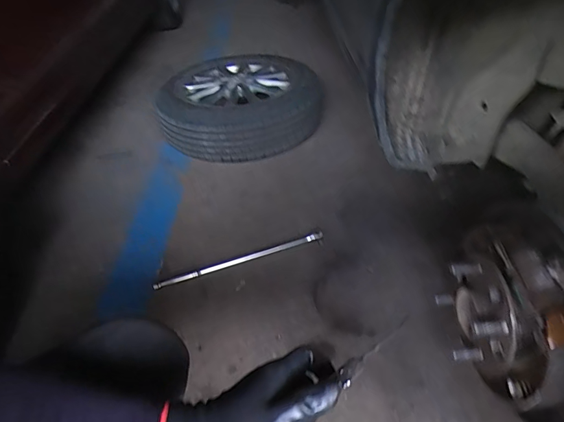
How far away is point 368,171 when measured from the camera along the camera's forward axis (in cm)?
106.0

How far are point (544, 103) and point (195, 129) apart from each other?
908 millimetres

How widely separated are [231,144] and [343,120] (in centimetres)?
36.5

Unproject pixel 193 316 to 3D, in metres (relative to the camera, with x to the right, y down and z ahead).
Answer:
(-0.200, 0.236, 0.859)

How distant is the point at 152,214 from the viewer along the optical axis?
1219 millimetres

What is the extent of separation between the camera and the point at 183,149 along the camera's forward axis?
1300mm

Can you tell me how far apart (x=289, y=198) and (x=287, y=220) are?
6.9cm

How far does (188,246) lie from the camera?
1097mm

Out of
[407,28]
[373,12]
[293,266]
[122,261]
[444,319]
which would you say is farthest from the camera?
[122,261]

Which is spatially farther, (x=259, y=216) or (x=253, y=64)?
(x=253, y=64)

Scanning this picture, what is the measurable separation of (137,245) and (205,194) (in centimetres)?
25.2

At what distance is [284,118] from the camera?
47.62 inches

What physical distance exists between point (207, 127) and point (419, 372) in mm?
877

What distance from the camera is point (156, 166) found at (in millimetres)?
1384

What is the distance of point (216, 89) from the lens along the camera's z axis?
4.403 feet

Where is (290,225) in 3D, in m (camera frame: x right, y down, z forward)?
(0.024, 0.042, 1.132)

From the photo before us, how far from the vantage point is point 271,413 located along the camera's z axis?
1.042 ft

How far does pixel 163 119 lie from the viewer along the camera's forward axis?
1351mm

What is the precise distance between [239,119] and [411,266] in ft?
2.17

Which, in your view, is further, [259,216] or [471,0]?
[259,216]

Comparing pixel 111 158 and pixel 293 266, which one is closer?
pixel 293 266

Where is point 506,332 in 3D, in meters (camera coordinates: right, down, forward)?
(0.225, 0.122, 0.385)

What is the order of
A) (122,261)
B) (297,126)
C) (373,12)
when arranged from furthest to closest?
(297,126) → (122,261) → (373,12)
